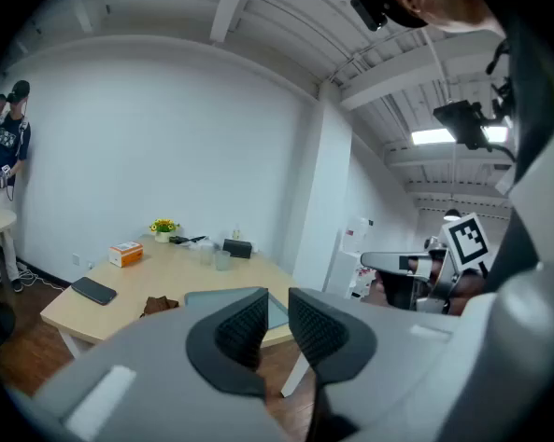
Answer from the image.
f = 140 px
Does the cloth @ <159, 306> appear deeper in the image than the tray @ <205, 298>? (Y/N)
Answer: N
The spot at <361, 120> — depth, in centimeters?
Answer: Somewhere near 188.6 cm.
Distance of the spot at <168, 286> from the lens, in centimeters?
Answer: Approximately 43.7 cm.
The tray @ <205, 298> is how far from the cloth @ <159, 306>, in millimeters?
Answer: Straight line: 167 mm.
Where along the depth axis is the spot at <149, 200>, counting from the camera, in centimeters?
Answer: Its depth is about 87.9 cm.
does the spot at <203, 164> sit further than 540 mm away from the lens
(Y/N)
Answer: Y
